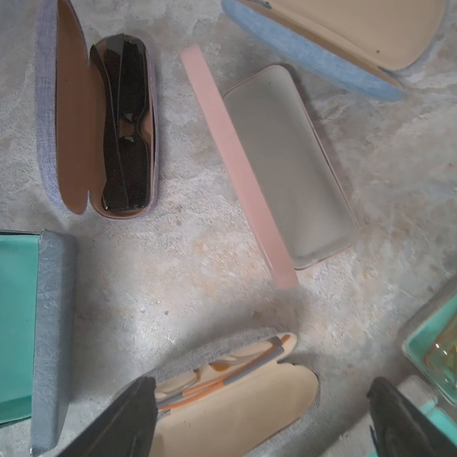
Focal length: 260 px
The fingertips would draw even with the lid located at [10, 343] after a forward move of 4.1 inches.
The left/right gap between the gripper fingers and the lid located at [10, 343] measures 9.1 inches to the left.
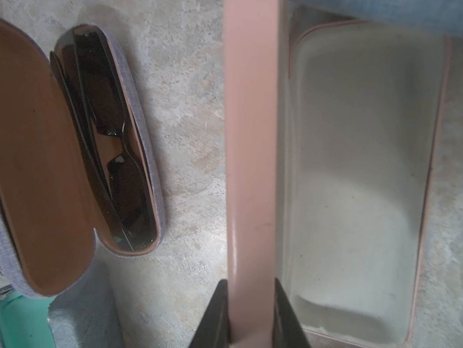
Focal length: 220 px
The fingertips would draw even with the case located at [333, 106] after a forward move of 2.6 inches.
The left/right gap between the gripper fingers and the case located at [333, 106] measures 1.9 inches to the right.
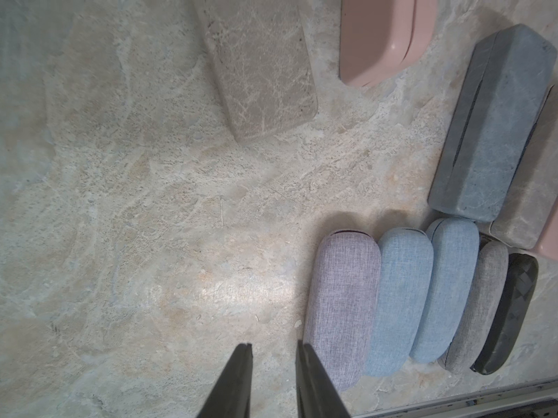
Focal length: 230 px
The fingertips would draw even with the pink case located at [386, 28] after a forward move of 4.5 inches.
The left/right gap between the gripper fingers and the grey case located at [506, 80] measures 8.3 inches to the right.
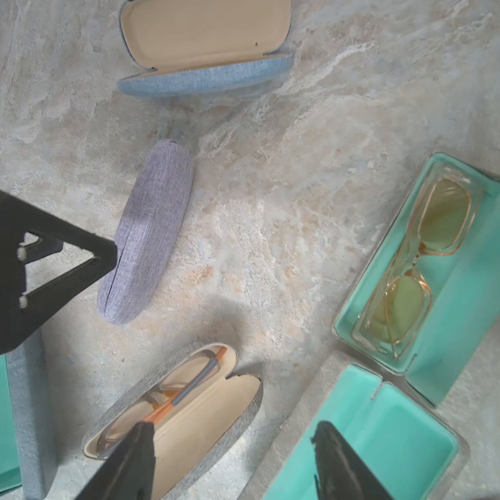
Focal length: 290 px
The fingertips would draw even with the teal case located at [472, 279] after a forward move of 4.6 inches.
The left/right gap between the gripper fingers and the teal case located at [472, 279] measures 6.7 inches to the right.
